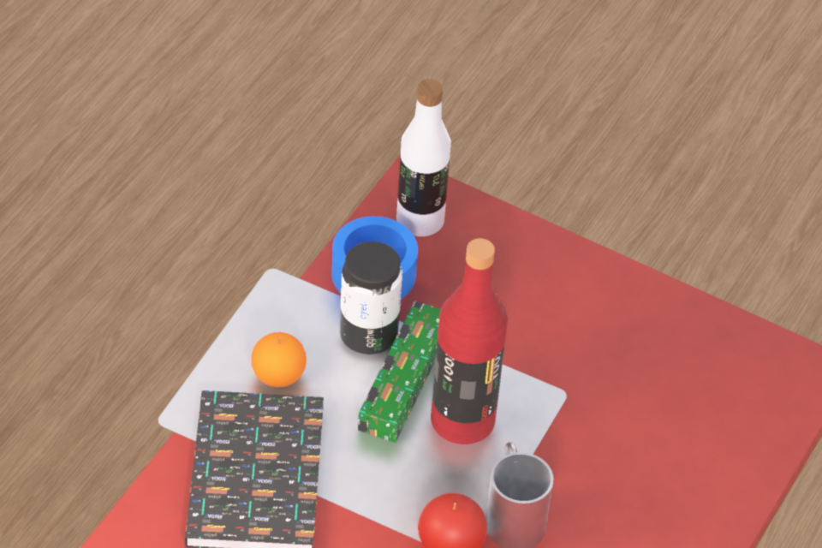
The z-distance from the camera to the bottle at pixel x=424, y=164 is 3.01 metres.
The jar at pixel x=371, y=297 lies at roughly 2.90 metres from the camera.
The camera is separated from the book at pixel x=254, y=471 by 2.84 metres.
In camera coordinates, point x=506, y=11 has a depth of 4.68 metres.
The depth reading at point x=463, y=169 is 4.41 metres.
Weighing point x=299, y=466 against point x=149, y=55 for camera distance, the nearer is point x=299, y=466.
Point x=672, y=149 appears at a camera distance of 4.47 metres.
